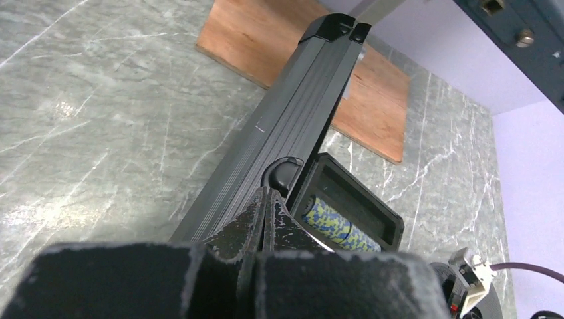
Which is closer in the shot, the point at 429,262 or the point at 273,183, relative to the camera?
the point at 273,183

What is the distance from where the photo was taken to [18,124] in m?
0.285

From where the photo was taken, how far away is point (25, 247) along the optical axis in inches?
10.62

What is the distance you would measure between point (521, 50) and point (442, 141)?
0.492 meters

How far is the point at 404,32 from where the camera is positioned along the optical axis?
630mm

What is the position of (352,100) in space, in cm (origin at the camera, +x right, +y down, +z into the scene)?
(13.5, -11.5, 53.9)

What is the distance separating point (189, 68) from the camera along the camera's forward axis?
0.392m

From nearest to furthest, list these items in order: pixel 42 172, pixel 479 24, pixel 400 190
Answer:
pixel 479 24, pixel 42 172, pixel 400 190

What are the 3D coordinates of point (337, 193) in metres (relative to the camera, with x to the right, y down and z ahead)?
(0.084, 0.048, 0.431)

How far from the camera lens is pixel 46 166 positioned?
290mm

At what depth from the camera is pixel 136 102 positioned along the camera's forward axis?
34.7 centimetres

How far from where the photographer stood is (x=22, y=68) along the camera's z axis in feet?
0.969

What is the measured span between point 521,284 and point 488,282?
575 millimetres

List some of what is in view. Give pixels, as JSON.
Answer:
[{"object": "lid", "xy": [292, 113]}]

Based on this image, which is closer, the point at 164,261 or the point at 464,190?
the point at 164,261

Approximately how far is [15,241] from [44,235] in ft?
0.068

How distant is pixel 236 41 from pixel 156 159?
0.693ft

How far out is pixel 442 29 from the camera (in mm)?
610
